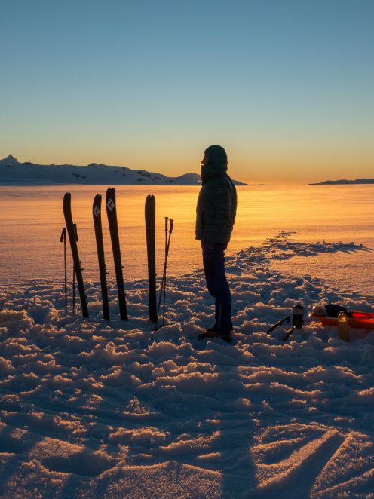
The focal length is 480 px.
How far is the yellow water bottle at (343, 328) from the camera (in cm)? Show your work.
Opposite edges: (343, 311), (343, 340)
Real size ~ 33.1 cm
Apparent size = 340 - 311 = 29 px
Distance from the camera = focal length * real size / apparent size = 480 * 33.1 / 29 = 547.9 cm
